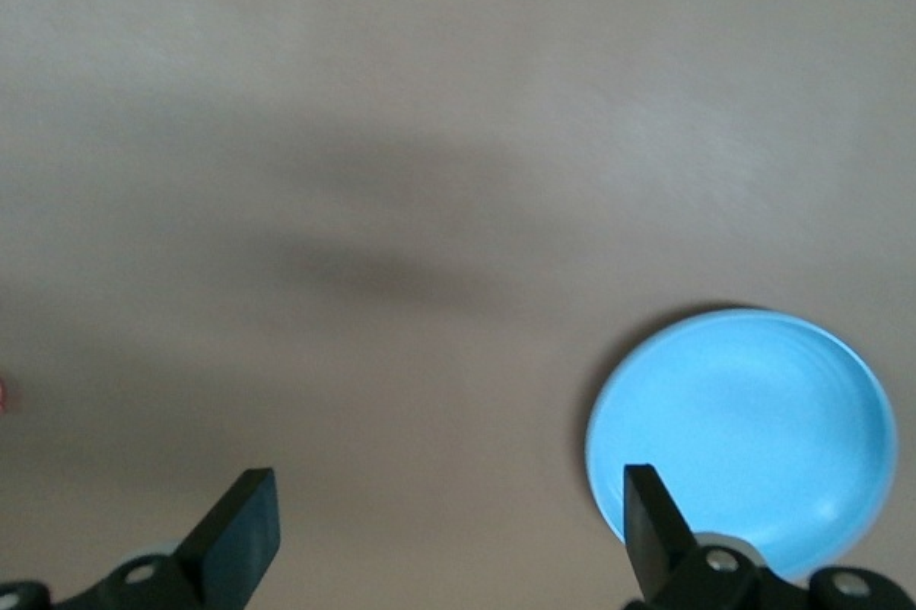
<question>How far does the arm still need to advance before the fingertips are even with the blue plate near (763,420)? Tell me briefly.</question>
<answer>22.6 cm or so.</answer>
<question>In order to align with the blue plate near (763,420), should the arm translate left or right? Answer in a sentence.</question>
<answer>I'm going with right.</answer>
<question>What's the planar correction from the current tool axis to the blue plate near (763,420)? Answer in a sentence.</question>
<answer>Shift 19.9 cm to the right and 7.7 cm down.</answer>
